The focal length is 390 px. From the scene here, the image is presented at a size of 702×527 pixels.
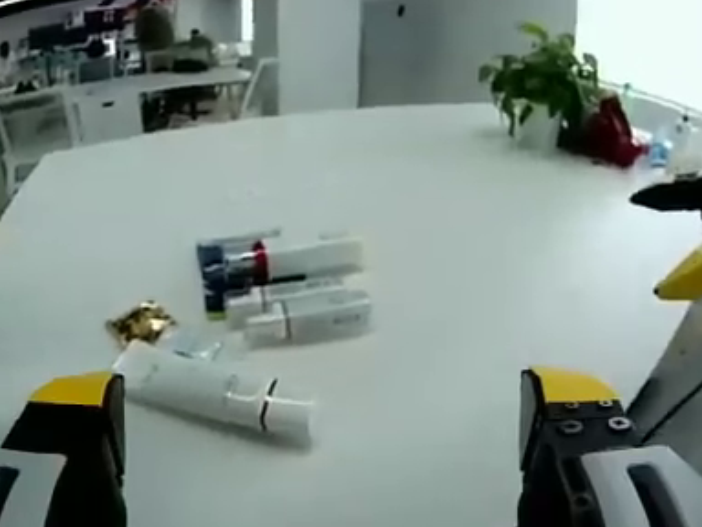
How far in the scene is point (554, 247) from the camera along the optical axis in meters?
0.520

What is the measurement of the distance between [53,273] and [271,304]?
0.322m

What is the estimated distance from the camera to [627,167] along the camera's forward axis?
88.6 centimetres

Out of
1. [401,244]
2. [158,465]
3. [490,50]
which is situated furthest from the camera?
[490,50]

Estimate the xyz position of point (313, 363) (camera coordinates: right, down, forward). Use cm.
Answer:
(-3.3, 9.1, 34.4)

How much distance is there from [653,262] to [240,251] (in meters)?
0.626

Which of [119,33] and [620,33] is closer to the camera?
[620,33]

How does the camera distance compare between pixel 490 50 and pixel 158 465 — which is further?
pixel 490 50

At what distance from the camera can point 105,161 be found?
2.595ft

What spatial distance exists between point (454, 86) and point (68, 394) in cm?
328.6

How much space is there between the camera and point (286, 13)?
93.99 inches

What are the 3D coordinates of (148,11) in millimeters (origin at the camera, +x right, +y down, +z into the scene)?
(-2110, -2550, 2991)

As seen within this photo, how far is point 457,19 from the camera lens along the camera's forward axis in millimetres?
2570

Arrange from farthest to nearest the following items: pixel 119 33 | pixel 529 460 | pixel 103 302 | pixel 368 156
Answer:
pixel 119 33 > pixel 368 156 > pixel 103 302 > pixel 529 460

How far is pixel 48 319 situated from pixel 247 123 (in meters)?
0.899

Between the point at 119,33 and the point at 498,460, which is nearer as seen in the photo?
the point at 498,460

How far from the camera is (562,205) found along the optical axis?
0.645 m

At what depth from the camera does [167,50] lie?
283.7 cm

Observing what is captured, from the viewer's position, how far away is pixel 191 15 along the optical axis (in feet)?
14.058

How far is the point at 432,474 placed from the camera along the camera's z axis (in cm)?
25.1

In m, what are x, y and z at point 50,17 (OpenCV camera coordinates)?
(-3.905, -2.999, 3.079)

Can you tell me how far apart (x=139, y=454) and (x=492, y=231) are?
529mm

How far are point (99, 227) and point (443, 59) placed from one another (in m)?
3.077
